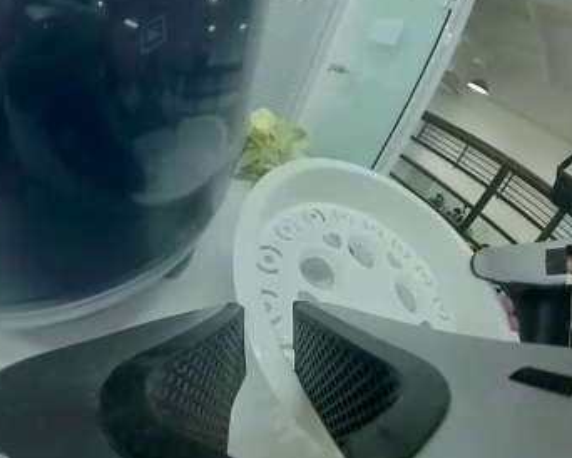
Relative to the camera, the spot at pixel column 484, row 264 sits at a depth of 18 centimetres.
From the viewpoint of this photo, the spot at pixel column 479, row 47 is 317 centimetres away.
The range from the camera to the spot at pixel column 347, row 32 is 106 centimetres.
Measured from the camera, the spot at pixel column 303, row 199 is 21 centimetres away.
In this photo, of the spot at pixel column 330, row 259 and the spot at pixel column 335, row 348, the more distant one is the spot at pixel column 330, row 259.
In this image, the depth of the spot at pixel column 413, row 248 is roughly 23 centimetres.
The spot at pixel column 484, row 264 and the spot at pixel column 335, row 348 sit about 16 centimetres from each other.
